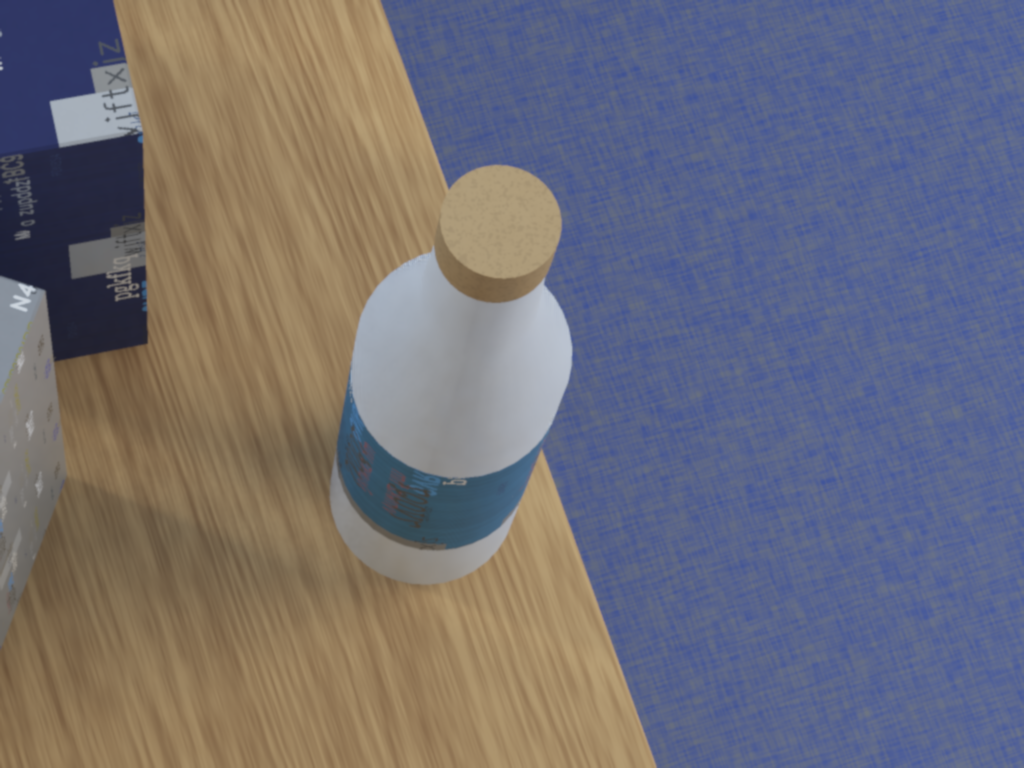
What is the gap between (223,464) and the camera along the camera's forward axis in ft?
2.972

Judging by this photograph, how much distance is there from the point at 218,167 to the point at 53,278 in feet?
0.368

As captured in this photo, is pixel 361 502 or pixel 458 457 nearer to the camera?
pixel 458 457

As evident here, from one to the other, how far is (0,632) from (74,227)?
13.7 cm

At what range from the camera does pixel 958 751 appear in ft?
5.429

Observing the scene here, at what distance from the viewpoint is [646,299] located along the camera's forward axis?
1726 mm

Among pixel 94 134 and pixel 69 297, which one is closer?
pixel 94 134

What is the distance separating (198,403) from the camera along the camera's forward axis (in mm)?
912

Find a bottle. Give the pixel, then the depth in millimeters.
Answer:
(453,385), 749 millimeters

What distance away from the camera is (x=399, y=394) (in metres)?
0.762

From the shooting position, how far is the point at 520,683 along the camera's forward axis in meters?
0.893

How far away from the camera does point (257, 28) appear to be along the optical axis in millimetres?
958

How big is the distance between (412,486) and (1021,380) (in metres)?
0.990

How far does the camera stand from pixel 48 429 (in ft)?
2.717

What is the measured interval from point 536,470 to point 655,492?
77.4 centimetres

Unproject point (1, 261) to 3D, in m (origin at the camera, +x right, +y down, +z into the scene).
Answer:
(-0.148, -0.035, 0.820)

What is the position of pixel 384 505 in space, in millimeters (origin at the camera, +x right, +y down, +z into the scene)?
(-38, 36, 836)

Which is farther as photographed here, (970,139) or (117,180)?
(970,139)
